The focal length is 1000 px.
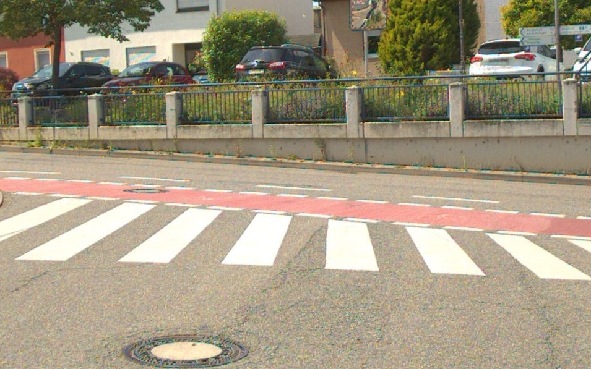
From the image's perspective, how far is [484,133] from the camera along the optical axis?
22441 millimetres

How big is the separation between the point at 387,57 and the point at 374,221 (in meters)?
26.9

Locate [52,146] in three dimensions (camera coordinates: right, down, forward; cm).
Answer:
(-664, -100, 2764)

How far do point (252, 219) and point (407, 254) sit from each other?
11.0 ft

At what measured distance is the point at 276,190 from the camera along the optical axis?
17411 mm

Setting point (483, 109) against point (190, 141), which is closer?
point (483, 109)

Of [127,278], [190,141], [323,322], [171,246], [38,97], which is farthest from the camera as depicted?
[38,97]

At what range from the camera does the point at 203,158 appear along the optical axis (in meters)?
25.3

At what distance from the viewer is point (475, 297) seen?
8.02 meters

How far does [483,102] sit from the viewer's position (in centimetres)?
2272

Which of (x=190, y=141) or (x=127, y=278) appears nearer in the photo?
(x=127, y=278)

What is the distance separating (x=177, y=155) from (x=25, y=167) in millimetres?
4401

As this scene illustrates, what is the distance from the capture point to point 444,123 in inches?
896

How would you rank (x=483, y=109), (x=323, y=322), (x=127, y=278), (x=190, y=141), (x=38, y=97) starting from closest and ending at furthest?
(x=323, y=322), (x=127, y=278), (x=483, y=109), (x=190, y=141), (x=38, y=97)

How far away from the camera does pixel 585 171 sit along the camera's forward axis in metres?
21.7

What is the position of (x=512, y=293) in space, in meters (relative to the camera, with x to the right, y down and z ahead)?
(1.81, 0.86, 8.32)

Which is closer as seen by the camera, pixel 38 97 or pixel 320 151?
pixel 320 151

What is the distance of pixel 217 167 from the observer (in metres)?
23.1

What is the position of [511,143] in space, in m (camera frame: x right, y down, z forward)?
(4.85, -0.86, 22.28)

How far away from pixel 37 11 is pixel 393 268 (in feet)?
75.7

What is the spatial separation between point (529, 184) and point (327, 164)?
17.1 feet

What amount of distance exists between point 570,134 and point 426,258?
1250 centimetres

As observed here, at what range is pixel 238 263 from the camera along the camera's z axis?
9.56 metres
